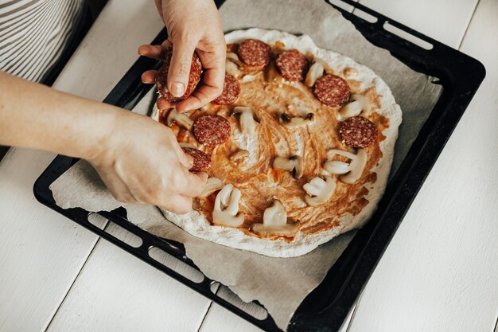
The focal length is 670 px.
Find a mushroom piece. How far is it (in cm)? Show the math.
Pixel: (275, 222)
Endpoints: (253, 224), (298, 222)
Size in the image = √((298 − 253)² + (224 − 222)²) = 45 px
Real size ≈ 5.3 cm
Distance = focal length × real size ÷ size in the image = 670 × 5.3 ÷ 45 = 78.9 cm
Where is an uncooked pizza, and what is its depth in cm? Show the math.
Pixel: (284, 146)
Endpoints: (210, 239), (351, 60)
Size in the image = √((351 − 210)² + (239 − 60)²) = 228 px
Real size ≈ 27.7 cm
Distance = focal length × real size ÷ size in the image = 670 × 27.7 ÷ 228 = 81.4 cm
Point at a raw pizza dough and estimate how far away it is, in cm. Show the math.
Pixel: (345, 220)
Endpoints: (254, 251), (359, 64)
Size in the image = √((359 − 254)² + (251 − 64)²) = 214 px
Real size ≈ 24.9 cm
Distance = focal length × real size ÷ size in the image = 670 × 24.9 ÷ 214 = 78.0 cm
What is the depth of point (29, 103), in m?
0.612
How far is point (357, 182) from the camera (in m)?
0.805
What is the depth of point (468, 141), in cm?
84.4
